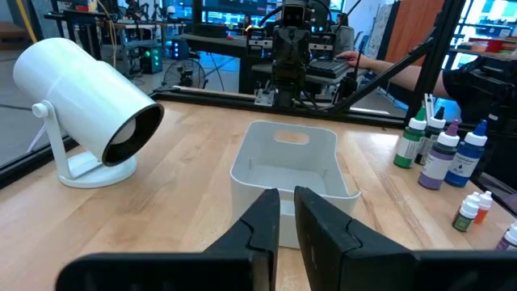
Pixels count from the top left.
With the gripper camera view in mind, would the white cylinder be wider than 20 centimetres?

No

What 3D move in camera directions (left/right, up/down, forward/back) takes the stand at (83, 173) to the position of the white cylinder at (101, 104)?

Right: 6.0 centimetres, up: 8.9 centimetres, back: 5.6 centimetres

